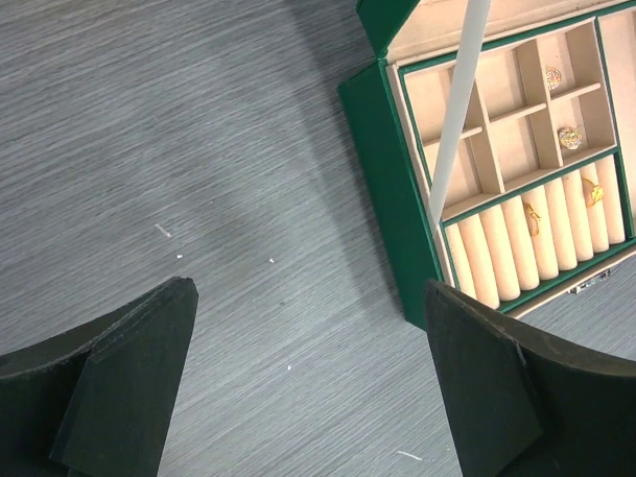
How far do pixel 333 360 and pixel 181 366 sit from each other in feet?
0.533

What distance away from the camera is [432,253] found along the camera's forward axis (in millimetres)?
231

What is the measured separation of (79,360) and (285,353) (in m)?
0.200

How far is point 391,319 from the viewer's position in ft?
0.959

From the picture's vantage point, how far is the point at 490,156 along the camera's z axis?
240 mm

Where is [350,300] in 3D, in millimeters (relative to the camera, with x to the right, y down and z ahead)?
(22, 42, 280)

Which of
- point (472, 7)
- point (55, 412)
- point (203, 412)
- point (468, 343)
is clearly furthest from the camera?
point (203, 412)

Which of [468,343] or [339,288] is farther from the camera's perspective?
[339,288]

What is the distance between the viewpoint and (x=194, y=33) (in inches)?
9.14

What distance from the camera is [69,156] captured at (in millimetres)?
218

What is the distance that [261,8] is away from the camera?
243 mm

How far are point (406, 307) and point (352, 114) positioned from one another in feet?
0.449

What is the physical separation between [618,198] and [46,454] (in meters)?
0.329

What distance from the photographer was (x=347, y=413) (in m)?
0.288

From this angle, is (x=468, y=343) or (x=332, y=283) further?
(x=332, y=283)

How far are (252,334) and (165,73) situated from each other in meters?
0.163

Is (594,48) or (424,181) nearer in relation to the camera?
(424,181)

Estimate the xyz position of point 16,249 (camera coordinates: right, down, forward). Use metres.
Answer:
(-0.160, 0.006, 0.214)

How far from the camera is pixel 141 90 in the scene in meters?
0.226

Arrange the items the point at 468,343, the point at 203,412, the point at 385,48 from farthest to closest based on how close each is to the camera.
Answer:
the point at 203,412, the point at 385,48, the point at 468,343

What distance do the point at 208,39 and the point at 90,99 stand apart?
7.4 cm

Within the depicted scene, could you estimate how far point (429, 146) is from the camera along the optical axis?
23.4 centimetres

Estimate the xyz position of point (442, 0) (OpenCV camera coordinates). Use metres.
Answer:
(0.065, -0.125, 0.213)
